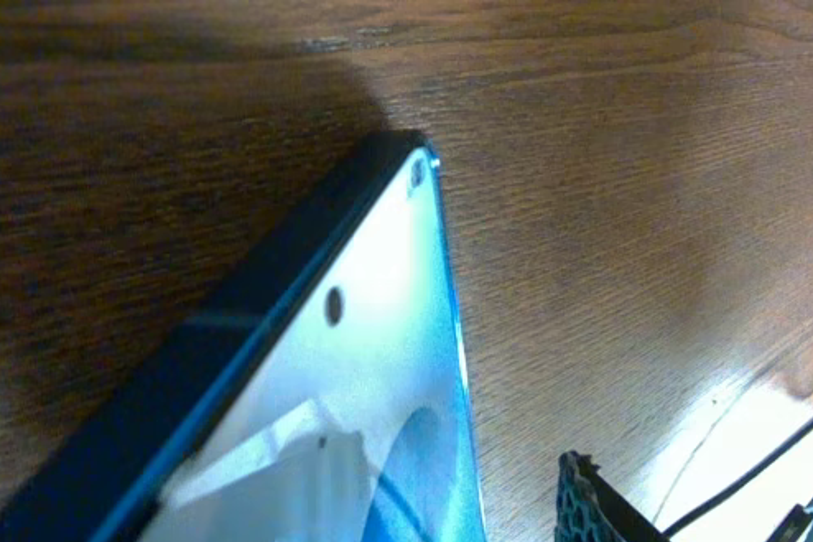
**Question:** Would you say the phone is less than 1 cm from the gripper's fingertips?
**Answer:** No.

